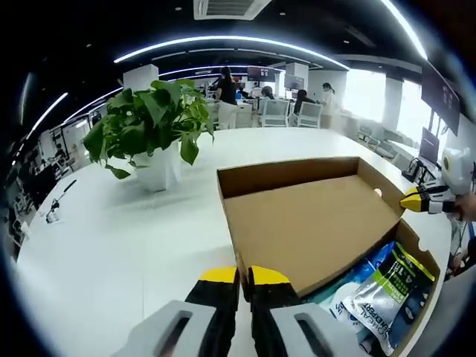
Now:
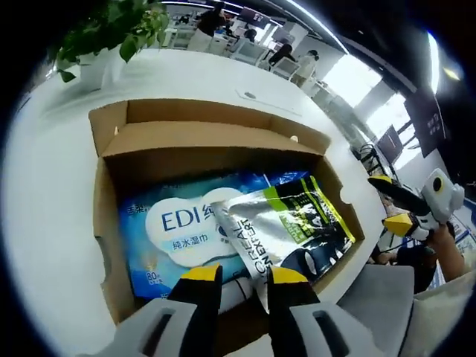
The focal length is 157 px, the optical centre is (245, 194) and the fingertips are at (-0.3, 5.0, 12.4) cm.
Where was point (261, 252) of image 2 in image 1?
[379, 321]
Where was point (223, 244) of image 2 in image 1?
[355, 325]
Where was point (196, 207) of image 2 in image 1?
[331, 307]
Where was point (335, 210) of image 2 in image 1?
[418, 262]
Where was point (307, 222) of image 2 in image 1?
[402, 284]
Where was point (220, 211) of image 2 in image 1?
[348, 304]
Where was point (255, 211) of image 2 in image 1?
[370, 294]
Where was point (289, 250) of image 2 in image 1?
[396, 311]
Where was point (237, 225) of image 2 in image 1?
[362, 310]
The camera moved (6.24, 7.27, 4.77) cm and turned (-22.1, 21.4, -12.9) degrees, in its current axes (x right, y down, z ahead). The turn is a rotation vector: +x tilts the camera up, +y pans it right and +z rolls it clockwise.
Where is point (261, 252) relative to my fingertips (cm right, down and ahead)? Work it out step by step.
Match in image 1: (379, 321)
Lens distortion: too large to triangulate
Depth by eye ≈ 13.3 cm
Right of the camera ≈ 1.4 cm
Down from the camera ≈ 5.2 cm
From the fingertips = (right, down, depth) − fingertips = (1.4, 5.2, 13.3) − (-0.3, 5.0, 12.4) = (1.7, 0.2, 0.9) cm
Would closing now pinch that exact spot? maybe
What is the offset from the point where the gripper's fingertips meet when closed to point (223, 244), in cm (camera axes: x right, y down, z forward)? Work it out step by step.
Match in image 1: (355, 325)
Lens distortion: too large to triangulate
Depth by eye ≈ 13.8 cm
Right of the camera ≈ -2.0 cm
Down from the camera ≈ 4.6 cm
From the fingertips = (right, down, depth) − fingertips = (-2.0, 4.6, 13.8) − (-0.3, 5.0, 12.4) = (-1.7, -0.4, 1.4) cm
Would closing now pinch that exact spot? maybe
